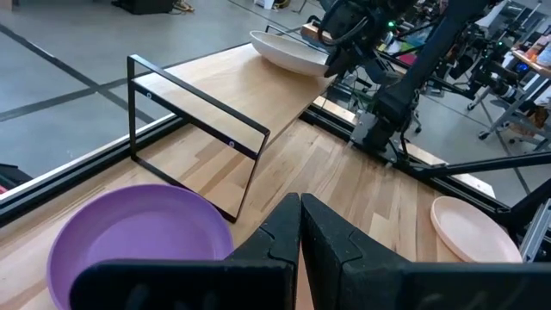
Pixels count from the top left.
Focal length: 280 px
Sideways distance, fingertips to the purple plate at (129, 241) in millimetres? 196 to the left
how much further forward from the jaw tips to the purple plate
Answer in millimetres. Number only. 193
